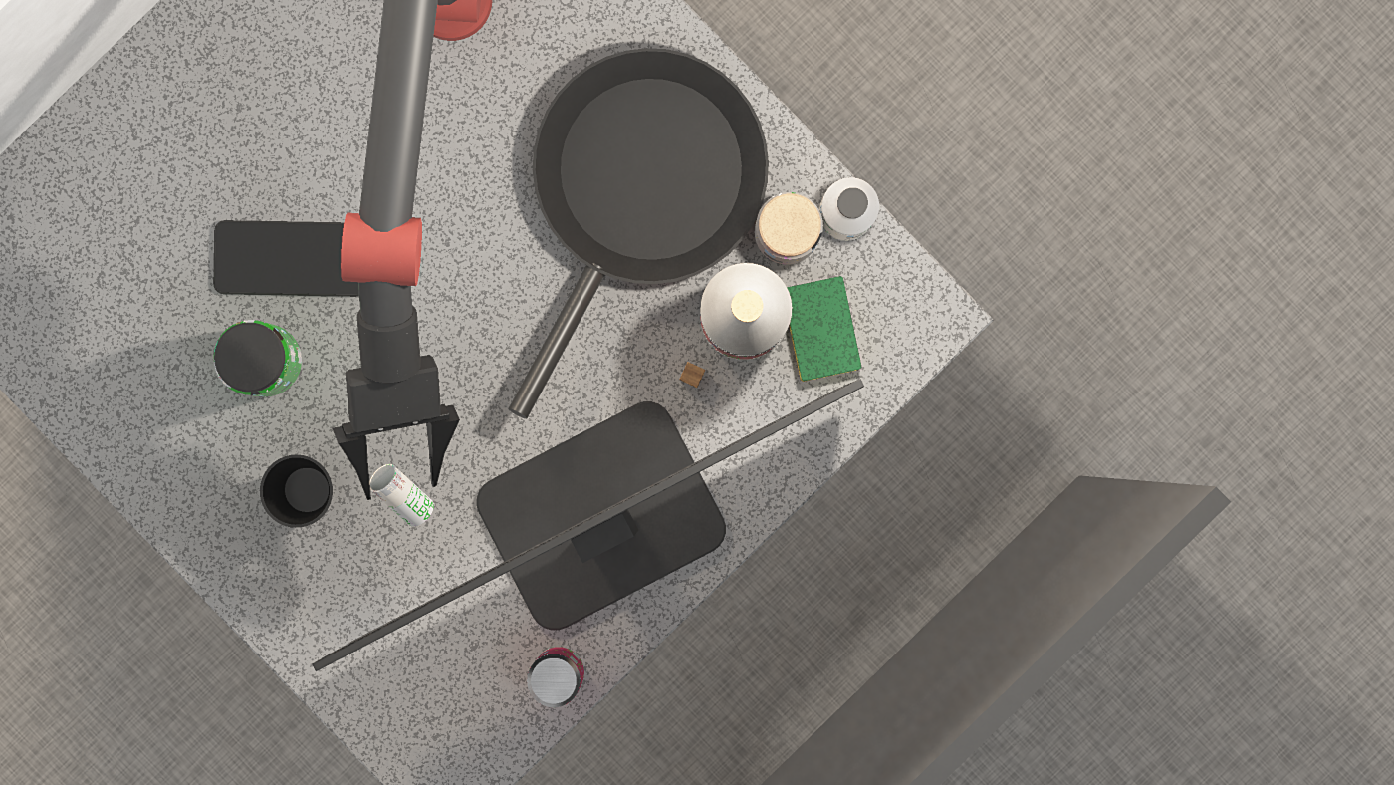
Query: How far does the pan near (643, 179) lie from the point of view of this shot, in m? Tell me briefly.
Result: About 3.74 m.
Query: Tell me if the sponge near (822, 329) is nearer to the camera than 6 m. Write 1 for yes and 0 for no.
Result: 1
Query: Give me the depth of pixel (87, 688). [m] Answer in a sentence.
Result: It's roughly 4.59 m from the lens.
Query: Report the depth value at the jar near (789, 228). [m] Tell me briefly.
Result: 3.61 m from the camera.
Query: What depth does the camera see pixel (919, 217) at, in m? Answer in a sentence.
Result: Its depth is about 4.59 m.
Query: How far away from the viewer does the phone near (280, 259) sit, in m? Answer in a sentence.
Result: The camera is 3.73 m from the phone near (280, 259).
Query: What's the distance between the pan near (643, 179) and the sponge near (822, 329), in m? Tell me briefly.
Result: Looks like 0.24 m.
